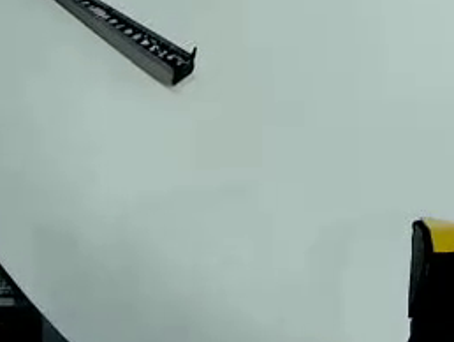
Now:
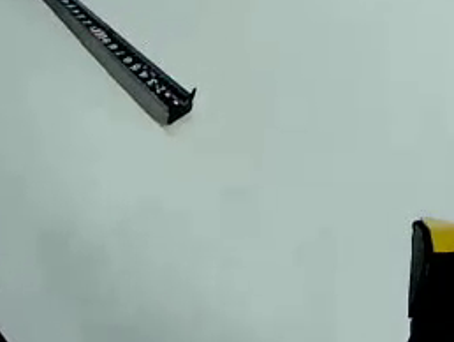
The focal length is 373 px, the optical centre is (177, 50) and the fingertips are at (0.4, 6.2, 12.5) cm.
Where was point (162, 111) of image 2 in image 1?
[166, 72]
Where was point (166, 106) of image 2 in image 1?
[170, 68]
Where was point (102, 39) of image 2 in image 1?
[102, 16]
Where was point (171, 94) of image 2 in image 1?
[174, 56]
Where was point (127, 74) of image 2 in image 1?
[129, 44]
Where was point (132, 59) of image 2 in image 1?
[133, 30]
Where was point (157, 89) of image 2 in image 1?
[159, 53]
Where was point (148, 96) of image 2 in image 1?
[151, 60]
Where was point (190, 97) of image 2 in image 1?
[192, 57]
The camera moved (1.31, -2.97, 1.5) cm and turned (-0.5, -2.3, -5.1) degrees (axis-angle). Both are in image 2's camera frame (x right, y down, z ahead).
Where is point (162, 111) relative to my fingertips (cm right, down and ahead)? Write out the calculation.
In image 1: (166, 72)
Lens distortion: small
Without the rotation = (166, 72) rotated by (0.5, 2.3, 5.1) degrees = (179, 68)
Disparity in y = 68 - 111 = -43 px
Pixels from centre = 68 - 50 = 18 px
Depth = (focal length * move down - pixels from centre * move ahead) / disparity = (373 * (-2.97) - 18 * 1.5) / (-43) = (-1107.81 - 27) / (-43) = -1134.81 / (-43) = 26.4 cm
Right of the camera = (x - centre x) * depth / focal length = (162 - 177) * 26.4 / 373 = -1.1 cm
Down from the camera = (y - centre y) * depth / focal length = (111 - 50) * 26.4 / 373 = 4.3 cm
From the fingertips = (right, down, depth) - fingertips = (-1.1, 4.3, 26.4) - (0.4, 6.2, 12.5) = (-1.5, -1.9, 13.9) cm
If I closed now, would that point be between the fingertips? no
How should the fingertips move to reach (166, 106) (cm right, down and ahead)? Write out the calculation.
In image 1: (170, 68)
Lens distortion: small
Without the rotation = (170, 68) rotated by (0.5, 2.3, 5.1) degrees = (184, 65)
Disparity in y = 65 - 106 = -41 px
Pixels from centre = 65 - 50 = 15 px
Depth = (focal length * move down - pixels from centre * move ahead) / disparity = (373 * (-2.97) - 15 * 1.5) / (-41) = (-1107.81 - 22.5) / (-41) = -1130.31 / (-41) = 27.6 cm
Right of the camera = (x - centre x) * depth / focal length = (166 - 177) * 27.6 / 373 = -0.8 cm
Down from the camera = (y - centre y) * depth / focal length = (106 - 50) * 27.6 / 373 = 4.1 cm
From the fingertips = (right, down, depth) - fingertips = (-0.8, 4.1, 27.6) - (0.4, 6.2, 12.5) = (-1.2, -2.1, 15.1) cm
If I closed now, would that point be between the fingertips? no
